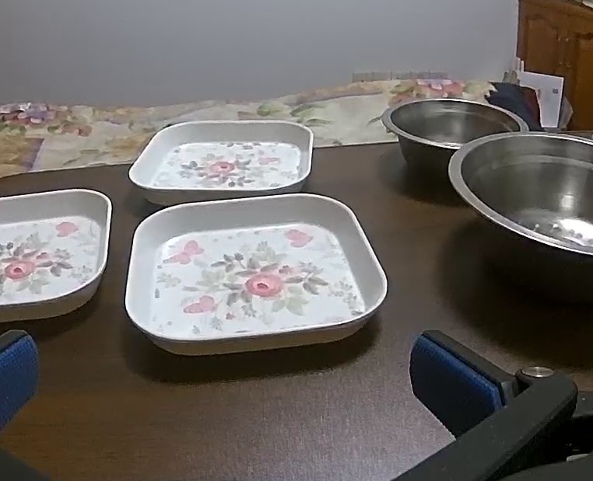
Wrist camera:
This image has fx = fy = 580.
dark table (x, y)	(224, 401)
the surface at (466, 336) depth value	323 mm
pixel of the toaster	Not in view
